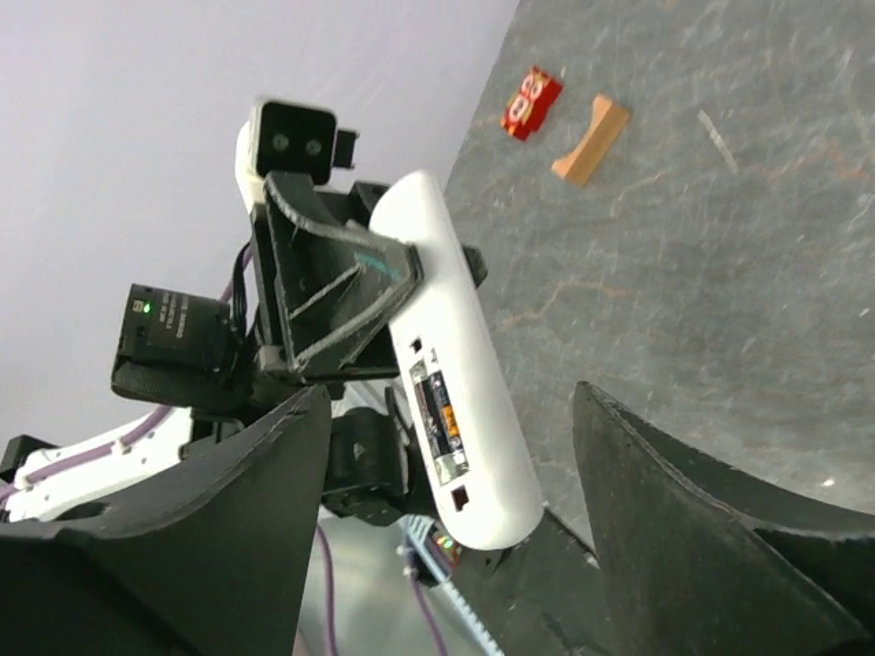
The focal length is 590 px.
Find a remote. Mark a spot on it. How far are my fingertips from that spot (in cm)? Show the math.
Where the fingertips would meet: at (450, 397), depth ≈ 14.9 cm
Remote: at (455, 355), depth ≈ 20.4 cm
Forward = object depth - fingertip depth = 20.4 - 14.9 = 5.5 cm
Right of the fingertips ≈ 0.1 cm
Down from the fingertips ≈ -0.8 cm
Total distance = √(forward² + right² + down²) = √(5.5² + 0.1² + (-0.8)²) = 5.6 cm
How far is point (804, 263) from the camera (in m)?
0.361
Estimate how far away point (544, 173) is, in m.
0.592
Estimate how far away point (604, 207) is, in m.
0.514
